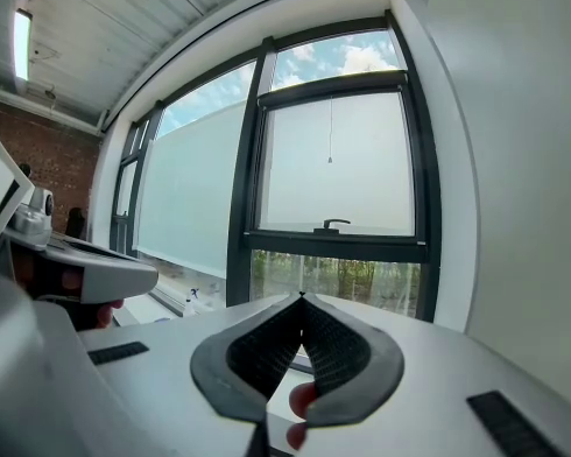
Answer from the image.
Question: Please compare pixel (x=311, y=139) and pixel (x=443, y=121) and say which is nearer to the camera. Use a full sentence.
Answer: When pixel (x=311, y=139) and pixel (x=443, y=121) are compared by distance to the camera, the closer is pixel (x=443, y=121).

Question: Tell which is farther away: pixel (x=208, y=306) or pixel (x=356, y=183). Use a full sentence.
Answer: When pixel (x=208, y=306) and pixel (x=356, y=183) are compared by camera distance, the farther is pixel (x=208, y=306).

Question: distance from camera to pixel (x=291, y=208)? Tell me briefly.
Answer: The camera is separated from pixel (x=291, y=208) by 916 millimeters.

